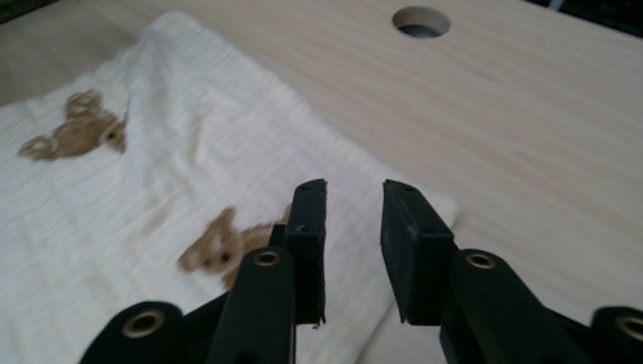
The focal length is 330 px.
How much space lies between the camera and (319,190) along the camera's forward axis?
0.094m

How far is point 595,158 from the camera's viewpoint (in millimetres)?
198

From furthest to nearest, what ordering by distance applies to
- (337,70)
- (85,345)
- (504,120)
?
(337,70) > (504,120) > (85,345)

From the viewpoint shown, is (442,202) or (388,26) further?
(388,26)

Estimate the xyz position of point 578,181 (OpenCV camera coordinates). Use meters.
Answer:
(0.150, 0.000, 0.190)

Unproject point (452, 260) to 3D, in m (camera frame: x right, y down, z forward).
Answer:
(0.028, 0.017, 0.070)

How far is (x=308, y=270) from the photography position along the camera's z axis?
0.244ft

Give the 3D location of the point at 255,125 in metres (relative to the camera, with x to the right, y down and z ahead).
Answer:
(-0.044, -0.038, 0.222)

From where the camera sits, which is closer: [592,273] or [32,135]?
[592,273]

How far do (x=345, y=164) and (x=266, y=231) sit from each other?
2.46 inches

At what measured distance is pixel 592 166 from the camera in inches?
7.69

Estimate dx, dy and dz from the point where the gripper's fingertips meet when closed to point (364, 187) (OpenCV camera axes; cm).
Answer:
(1.7, -0.3, 8.1)

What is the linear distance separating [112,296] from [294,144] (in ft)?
0.421

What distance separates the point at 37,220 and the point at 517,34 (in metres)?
0.362

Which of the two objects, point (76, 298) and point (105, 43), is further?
point (105, 43)

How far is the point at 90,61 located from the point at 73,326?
21.1cm

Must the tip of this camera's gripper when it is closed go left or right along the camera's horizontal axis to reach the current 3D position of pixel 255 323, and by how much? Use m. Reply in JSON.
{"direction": "left", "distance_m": 0.019}

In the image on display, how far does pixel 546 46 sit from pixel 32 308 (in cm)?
37.3

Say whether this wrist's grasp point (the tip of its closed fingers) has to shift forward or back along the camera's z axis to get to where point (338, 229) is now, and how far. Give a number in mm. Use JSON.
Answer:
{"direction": "forward", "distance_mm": 67}

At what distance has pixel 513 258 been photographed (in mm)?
167

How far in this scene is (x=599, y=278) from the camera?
0.160 m

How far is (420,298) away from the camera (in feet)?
0.242

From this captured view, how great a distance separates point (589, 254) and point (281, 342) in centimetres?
18.6

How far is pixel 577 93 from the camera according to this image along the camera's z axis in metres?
0.228

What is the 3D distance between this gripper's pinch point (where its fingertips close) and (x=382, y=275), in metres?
0.070

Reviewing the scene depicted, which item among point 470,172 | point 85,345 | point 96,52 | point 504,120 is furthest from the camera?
point 96,52

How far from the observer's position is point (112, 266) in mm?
171
